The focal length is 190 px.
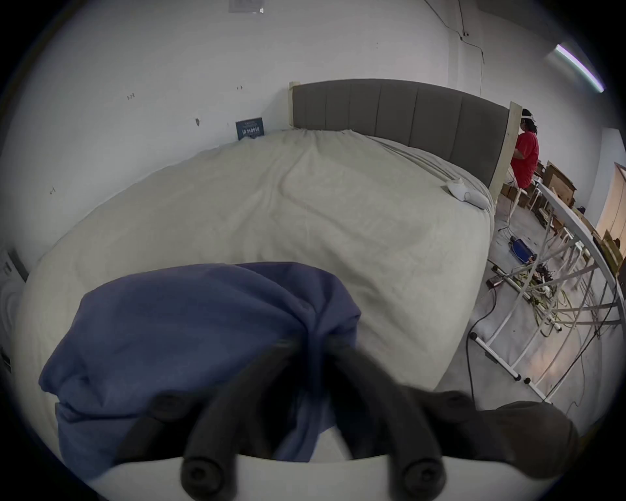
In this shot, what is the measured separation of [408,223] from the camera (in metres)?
0.294

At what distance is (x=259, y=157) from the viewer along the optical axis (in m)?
0.530

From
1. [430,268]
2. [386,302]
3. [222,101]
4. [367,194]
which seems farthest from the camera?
[222,101]

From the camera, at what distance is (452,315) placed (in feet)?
0.570

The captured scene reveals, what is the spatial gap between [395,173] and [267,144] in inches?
20.46

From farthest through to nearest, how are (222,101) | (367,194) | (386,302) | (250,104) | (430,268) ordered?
(250,104) > (222,101) > (367,194) > (430,268) > (386,302)

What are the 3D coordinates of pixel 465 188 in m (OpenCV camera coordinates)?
(0.410, -0.169, 0.372)

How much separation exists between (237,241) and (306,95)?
1056 mm

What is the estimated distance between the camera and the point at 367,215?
30.6 cm

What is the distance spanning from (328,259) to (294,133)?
34.16 inches

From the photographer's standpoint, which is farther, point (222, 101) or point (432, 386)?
point (222, 101)

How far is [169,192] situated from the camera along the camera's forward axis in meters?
0.388

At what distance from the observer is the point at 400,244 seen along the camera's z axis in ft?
0.837

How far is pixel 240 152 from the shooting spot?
23.87 inches

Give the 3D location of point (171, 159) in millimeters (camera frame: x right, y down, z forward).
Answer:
(-780, -505, 745)

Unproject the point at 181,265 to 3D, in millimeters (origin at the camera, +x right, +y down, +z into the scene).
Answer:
(-182, 20, 213)

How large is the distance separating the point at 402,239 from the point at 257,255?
21.3 centimetres

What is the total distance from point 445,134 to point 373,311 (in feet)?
2.158

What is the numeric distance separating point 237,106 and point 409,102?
3.040 ft

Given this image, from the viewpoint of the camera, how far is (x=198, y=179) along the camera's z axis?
1.411ft

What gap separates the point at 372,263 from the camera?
0.747ft

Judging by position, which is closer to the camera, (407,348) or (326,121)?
(407,348)

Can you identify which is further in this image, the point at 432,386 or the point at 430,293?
the point at 430,293
